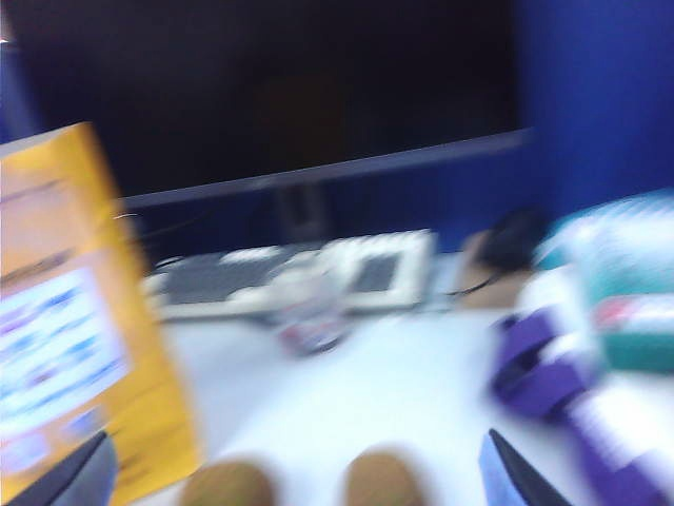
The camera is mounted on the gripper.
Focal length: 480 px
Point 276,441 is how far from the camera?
approx. 0.416 metres
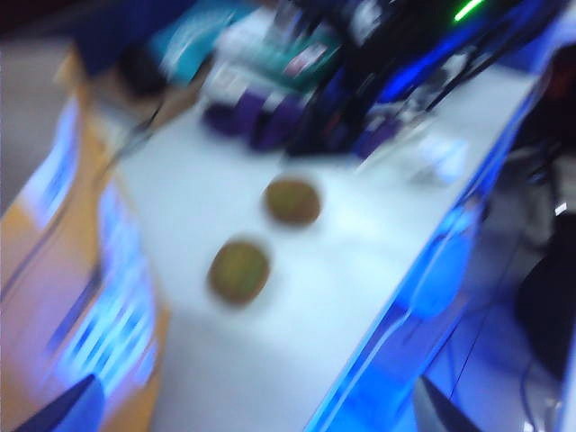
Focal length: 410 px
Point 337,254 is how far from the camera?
approx. 0.461 metres
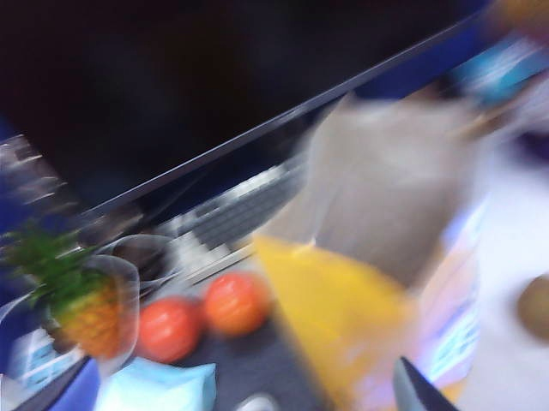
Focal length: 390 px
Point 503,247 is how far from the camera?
approx. 0.471 metres
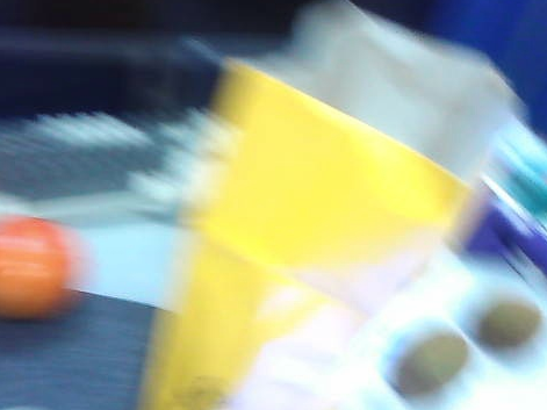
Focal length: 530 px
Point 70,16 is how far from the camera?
approx. 0.460 metres
